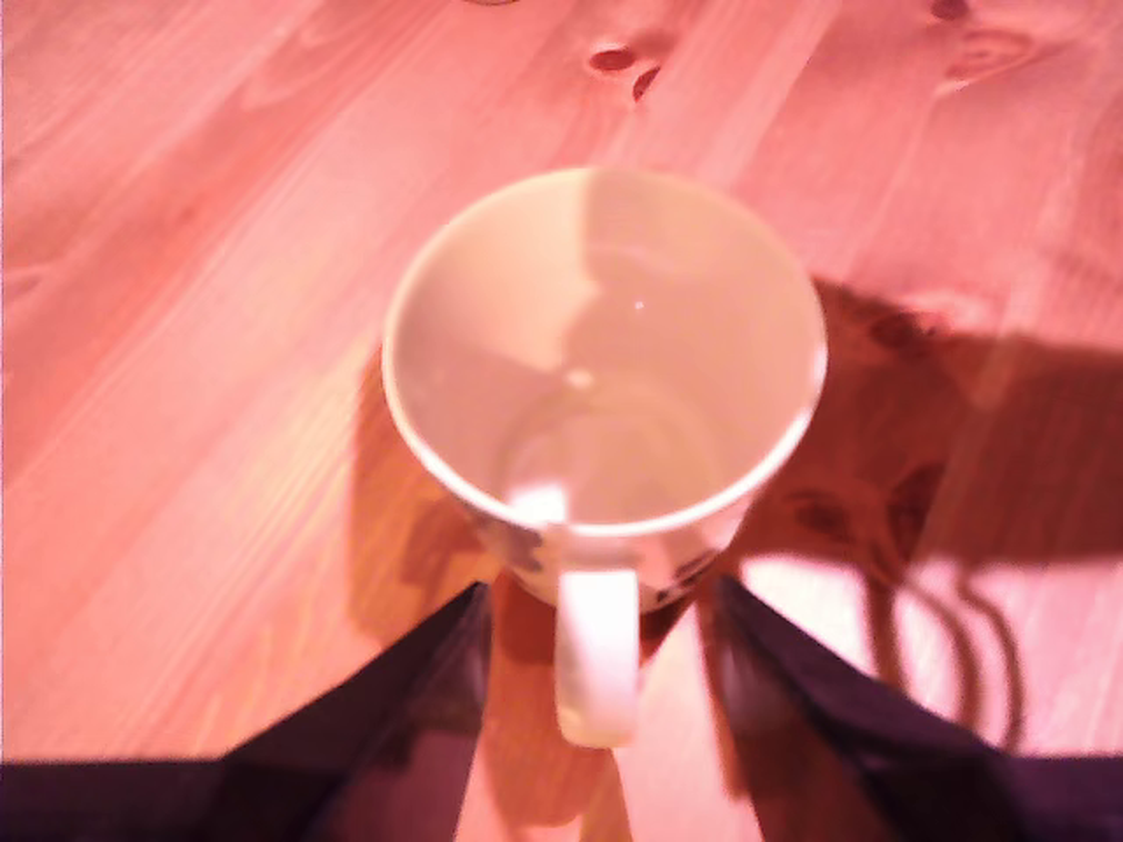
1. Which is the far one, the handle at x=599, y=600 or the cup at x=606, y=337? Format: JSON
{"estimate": "cup"}
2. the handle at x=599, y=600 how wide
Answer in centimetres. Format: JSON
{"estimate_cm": 1.4}
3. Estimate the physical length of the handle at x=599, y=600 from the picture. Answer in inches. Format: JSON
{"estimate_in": 1.2}
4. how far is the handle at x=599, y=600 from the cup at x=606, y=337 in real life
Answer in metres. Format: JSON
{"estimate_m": 0.086}
